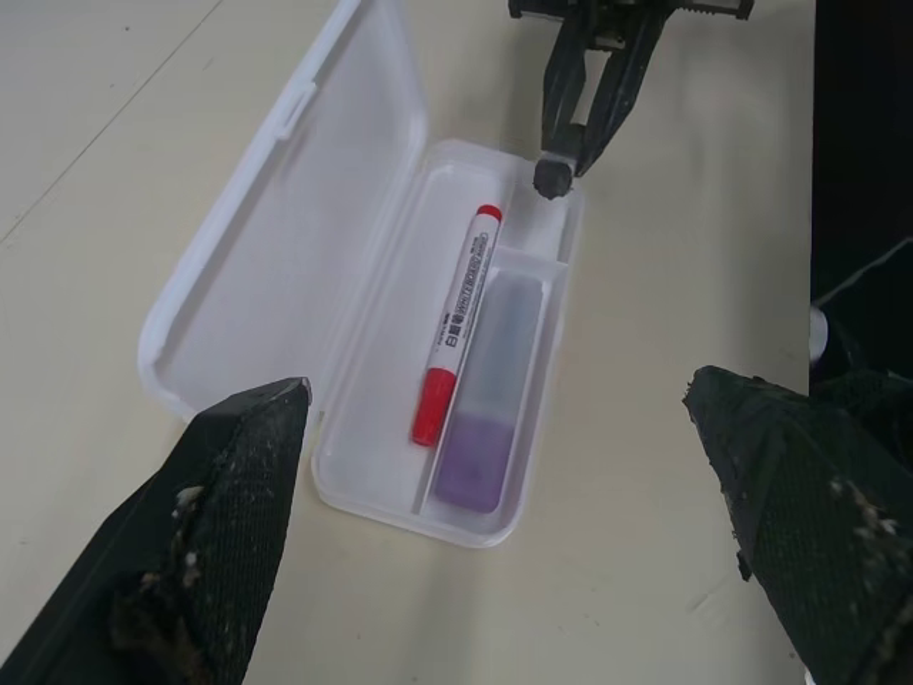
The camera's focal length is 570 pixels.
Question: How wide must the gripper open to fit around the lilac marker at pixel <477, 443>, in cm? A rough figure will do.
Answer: It measures about 3 cm.

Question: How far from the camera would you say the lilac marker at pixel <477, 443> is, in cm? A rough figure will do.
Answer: Close to 24 cm.

